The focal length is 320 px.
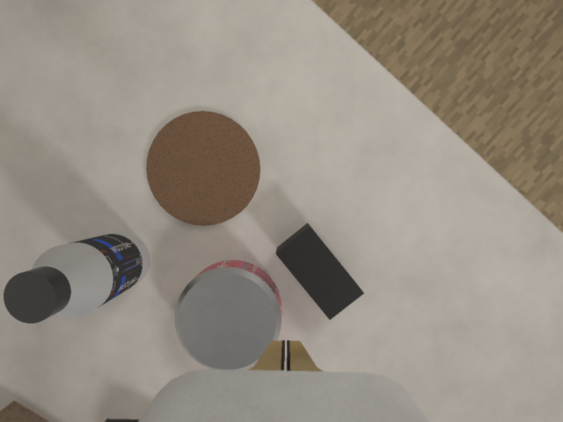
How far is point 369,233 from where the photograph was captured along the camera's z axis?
0.280m

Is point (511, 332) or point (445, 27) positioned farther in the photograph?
point (445, 27)

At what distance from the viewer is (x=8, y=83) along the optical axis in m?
0.277

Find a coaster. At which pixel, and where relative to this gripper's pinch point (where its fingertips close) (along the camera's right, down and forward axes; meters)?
(203, 168), offset (-0.069, -0.099, 0.126)

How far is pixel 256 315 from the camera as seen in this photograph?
24.9 cm

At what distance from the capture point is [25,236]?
0.284m

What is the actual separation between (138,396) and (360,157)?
291mm

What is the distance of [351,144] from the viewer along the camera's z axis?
0.275 metres

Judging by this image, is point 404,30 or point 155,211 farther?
point 404,30

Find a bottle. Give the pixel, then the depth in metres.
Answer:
(77, 278), 0.199 metres

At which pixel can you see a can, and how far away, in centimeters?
[229, 315], 25.0 centimeters

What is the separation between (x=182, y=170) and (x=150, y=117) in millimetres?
54

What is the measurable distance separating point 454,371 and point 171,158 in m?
0.311

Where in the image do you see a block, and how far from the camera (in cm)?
[318,272], 25.2 cm

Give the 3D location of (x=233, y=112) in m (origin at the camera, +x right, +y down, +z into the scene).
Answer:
(-0.041, -0.084, 0.275)

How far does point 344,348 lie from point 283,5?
300 millimetres

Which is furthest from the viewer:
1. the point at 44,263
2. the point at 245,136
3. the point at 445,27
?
the point at 445,27

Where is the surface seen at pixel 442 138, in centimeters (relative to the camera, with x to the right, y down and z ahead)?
(13.7, -6.2, 27.4)

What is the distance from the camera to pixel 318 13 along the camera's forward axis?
270mm

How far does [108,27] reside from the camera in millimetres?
273

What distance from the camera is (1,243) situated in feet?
0.935
